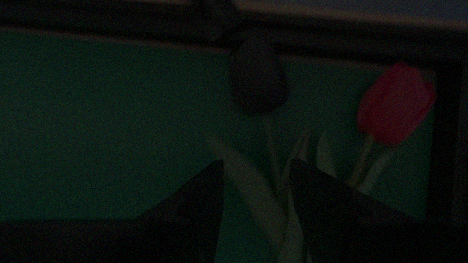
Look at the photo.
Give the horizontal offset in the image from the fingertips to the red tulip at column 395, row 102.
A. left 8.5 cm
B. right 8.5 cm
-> B.
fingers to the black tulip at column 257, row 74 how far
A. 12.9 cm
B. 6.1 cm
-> B.
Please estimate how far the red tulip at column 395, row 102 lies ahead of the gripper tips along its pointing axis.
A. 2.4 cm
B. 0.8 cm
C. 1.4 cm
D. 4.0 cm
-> D.
